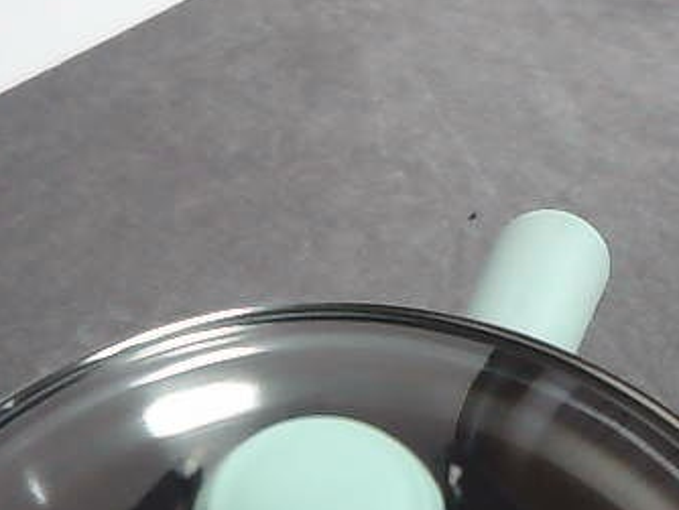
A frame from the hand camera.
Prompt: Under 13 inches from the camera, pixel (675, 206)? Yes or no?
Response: No

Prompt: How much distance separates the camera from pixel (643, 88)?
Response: About 21.7 inches

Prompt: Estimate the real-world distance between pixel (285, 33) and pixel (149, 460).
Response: About 18.6 inches

